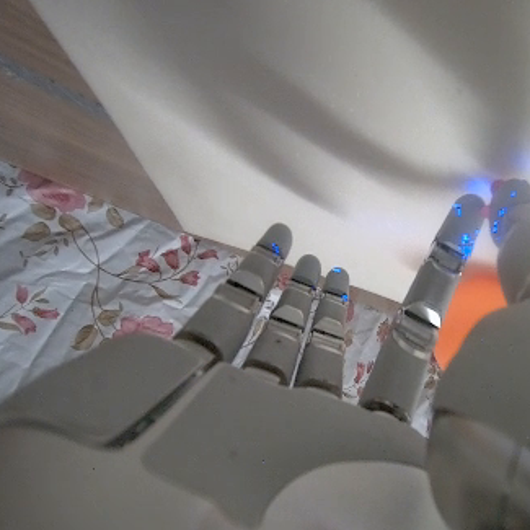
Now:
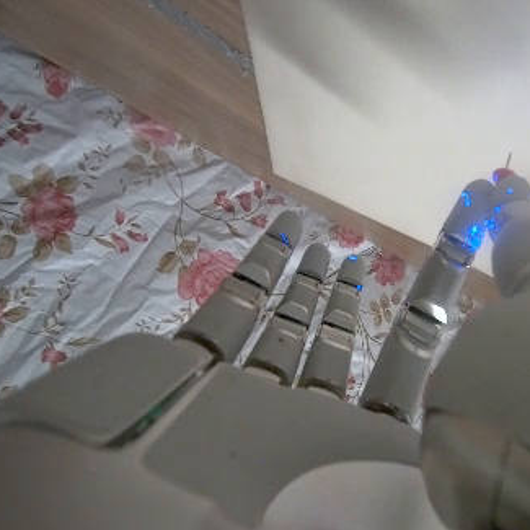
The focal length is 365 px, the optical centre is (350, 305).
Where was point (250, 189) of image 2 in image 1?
[176, 246]
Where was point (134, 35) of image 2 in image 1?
[3, 102]
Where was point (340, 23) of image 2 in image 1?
[219, 94]
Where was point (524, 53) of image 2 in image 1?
[424, 123]
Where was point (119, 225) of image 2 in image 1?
[22, 303]
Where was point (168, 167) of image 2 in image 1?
[78, 232]
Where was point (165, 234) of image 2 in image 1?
[80, 305]
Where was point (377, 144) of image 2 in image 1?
[294, 206]
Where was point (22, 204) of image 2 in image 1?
out of view
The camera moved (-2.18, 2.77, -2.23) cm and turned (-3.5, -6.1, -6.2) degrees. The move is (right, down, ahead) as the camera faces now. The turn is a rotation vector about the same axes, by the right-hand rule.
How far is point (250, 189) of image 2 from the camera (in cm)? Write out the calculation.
In image 1: (176, 246)
Lens distortion: small, but non-square pixels can throw off triangulation
Estimated depth ~ 49.2 cm
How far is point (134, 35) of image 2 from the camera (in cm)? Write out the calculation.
In image 1: (3, 102)
Lens distortion: small, but non-square pixels can throw off triangulation
Estimated depth ~ 26.7 cm
